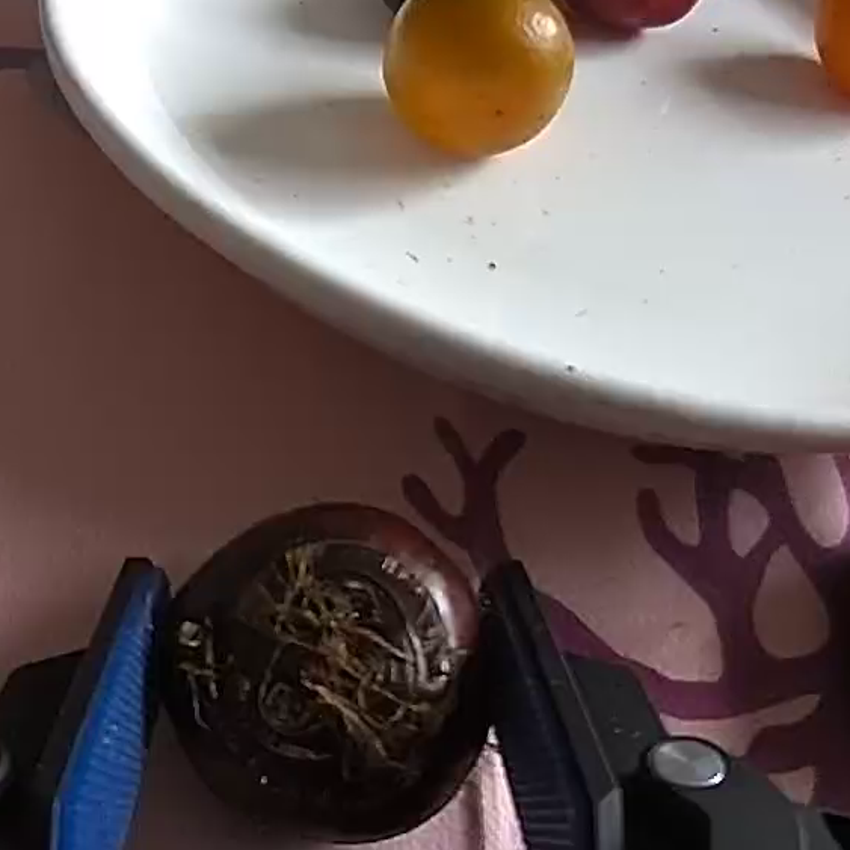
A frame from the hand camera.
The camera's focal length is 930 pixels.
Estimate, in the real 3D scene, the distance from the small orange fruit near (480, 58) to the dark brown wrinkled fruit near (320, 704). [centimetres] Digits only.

11.5

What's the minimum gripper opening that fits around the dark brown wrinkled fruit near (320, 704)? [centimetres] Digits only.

3.7

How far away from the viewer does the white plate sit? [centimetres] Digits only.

17.0

